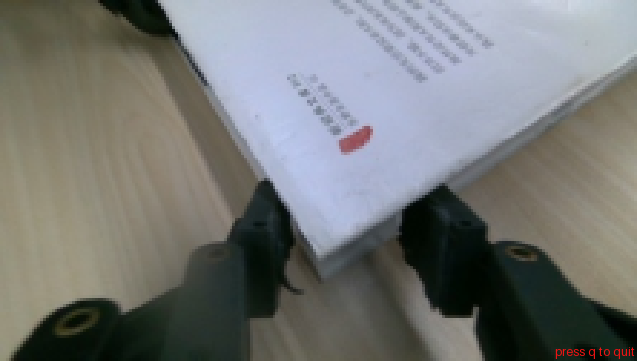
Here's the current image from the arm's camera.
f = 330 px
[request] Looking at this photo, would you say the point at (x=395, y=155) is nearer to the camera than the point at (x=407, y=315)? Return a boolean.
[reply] True
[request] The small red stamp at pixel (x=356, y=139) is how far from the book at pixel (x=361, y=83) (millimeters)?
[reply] About 18 millimetres
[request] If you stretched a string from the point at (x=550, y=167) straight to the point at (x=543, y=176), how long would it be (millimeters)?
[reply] About 6 millimetres
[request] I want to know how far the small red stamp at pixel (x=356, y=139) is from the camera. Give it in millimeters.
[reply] About 82 millimetres
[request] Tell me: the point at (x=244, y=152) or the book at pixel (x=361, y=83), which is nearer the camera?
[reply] The book at pixel (x=361, y=83)
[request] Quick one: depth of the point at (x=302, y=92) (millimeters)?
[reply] About 90 millimetres
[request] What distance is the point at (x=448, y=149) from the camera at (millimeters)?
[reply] About 80 millimetres
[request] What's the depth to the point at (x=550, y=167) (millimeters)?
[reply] About 134 millimetres
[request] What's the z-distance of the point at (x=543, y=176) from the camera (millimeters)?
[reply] About 132 millimetres
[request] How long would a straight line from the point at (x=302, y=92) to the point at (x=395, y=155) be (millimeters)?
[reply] About 31 millimetres
